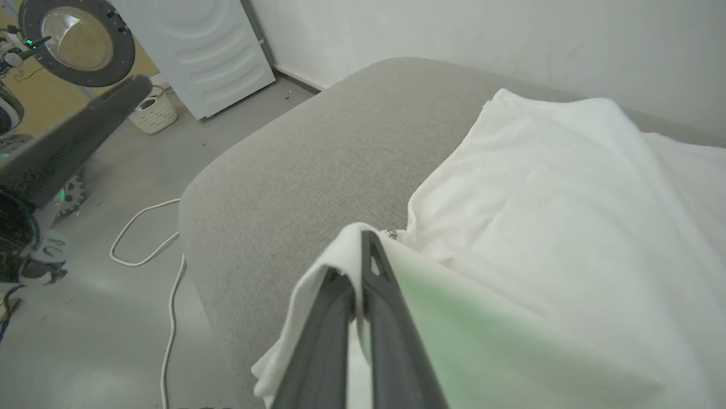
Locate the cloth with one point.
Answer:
[334, 262]

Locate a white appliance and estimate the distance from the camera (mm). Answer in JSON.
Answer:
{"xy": [198, 45], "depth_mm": 1425}

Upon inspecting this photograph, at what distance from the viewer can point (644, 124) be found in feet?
0.874

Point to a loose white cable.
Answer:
(123, 232)

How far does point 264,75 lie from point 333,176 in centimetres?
166.6

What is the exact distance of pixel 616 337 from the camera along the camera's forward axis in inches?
6.08

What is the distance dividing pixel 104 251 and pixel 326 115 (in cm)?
134.2

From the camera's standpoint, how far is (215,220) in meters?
0.333

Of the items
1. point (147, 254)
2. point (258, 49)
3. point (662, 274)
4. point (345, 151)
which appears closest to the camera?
point (662, 274)

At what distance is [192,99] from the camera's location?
1553mm

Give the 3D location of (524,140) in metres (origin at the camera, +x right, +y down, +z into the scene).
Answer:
(0.160, -0.061, 0.271)

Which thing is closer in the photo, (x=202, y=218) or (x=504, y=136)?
(x=504, y=136)

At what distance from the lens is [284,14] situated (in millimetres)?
1104

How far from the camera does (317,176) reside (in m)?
0.312

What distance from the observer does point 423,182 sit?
0.857ft

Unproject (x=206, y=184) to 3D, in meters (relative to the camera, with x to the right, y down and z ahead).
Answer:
(-0.207, -0.024, 0.376)

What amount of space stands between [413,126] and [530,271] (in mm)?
201

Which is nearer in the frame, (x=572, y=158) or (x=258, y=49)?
(x=572, y=158)

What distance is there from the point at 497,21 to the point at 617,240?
45.1 cm

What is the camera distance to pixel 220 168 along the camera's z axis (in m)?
0.389

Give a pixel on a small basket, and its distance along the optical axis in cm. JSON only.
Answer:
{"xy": [152, 114], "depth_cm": 168.7}
